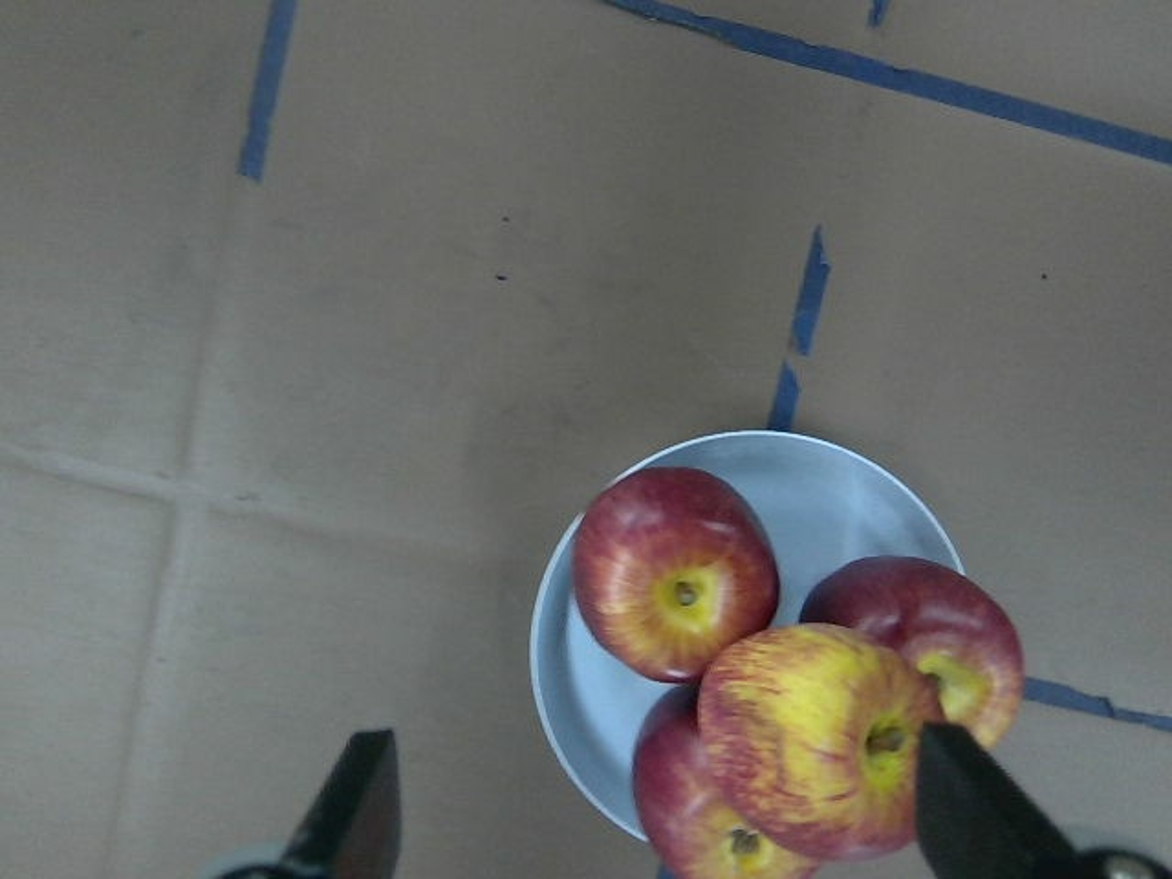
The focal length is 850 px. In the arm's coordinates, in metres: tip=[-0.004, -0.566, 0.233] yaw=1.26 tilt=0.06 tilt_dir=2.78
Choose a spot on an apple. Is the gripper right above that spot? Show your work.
Apple: at (678, 577)
Where the gripper would land: (626, 600)
Error right in the picture: about 0.018 m
Error up in the picture: about 0.008 m
Picture right, in the arm's axes = (cos(yaw), sin(yaw)) = (cos(1.26), sin(1.26)) = (0.306, 0.952)
Picture up, in the arm's axes = (-sin(yaw), cos(yaw)) = (-0.952, 0.306)
Move = error right * picture right + error up * picture up = 0.018 * (0.306, 0.952) + 0.008 * (-0.952, 0.306) = (-0.002, 0.020) m
New position = tip + move = (-0.004, -0.566) + (-0.002, 0.020) = (-0.006, -0.546) m
Distance to move = sqrt((-0.002)^2 + 0.020^2) = 0.02010 m
Lined up (within 0.02 m)? 0.02010 >= 0.02, so no
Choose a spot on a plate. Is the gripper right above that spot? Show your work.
Plate: at (828, 504)
Where the gripper would land: (626, 600)
Error right in the picture: about 0.088 m
Error up in the picture: about 0.025 m
Picture right, in the arm's axes = (cos(yaw), sin(yaw)) = (cos(1.26), sin(1.26)) = (0.306, 0.952)
Picture up, in the arm's axes = (-sin(yaw), cos(yaw)) = (-0.952, 0.306)
Move = error right * picture right + error up * picture up = 0.088 * (0.306, 0.952) + 0.025 * (-0.952, 0.306) = (0.003, 0.091) m
New position = tip + move = (-0.004, -0.566) + (0.003, 0.091) = (-0.001, -0.475) m
Distance to move = sqrt(0.003^2 + 0.091^2) = 0.091 m
Lined up (within 0.02 m)? 0.091 >= 0.02, so no
